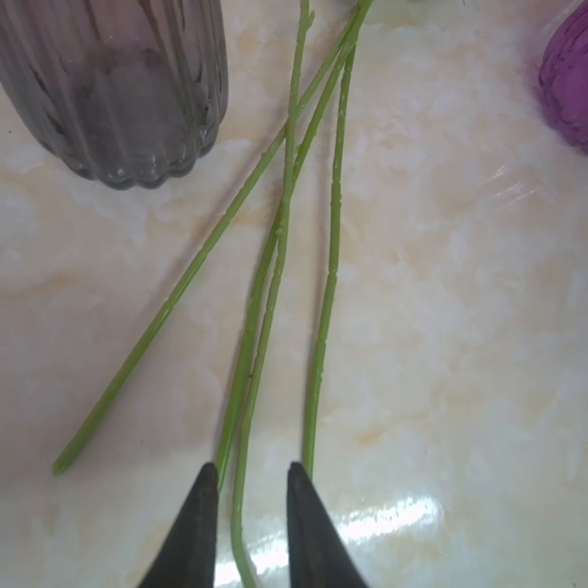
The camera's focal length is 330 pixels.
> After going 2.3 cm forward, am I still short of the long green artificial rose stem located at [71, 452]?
yes
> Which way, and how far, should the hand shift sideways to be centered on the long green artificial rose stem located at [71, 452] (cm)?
left: 8.3
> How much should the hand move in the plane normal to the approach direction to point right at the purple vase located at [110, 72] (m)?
left: 0.048, up: 0.101
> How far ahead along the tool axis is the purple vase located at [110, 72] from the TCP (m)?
0.077
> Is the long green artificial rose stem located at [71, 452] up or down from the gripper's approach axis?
down
